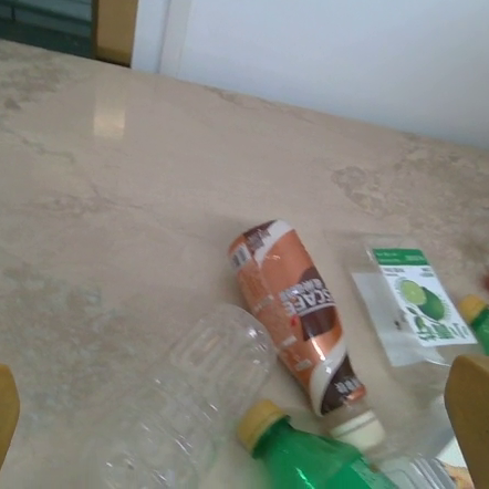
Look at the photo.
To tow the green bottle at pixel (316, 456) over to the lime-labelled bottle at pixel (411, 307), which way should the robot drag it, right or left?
right
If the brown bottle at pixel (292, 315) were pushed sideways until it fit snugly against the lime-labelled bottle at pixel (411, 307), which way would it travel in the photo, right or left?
right
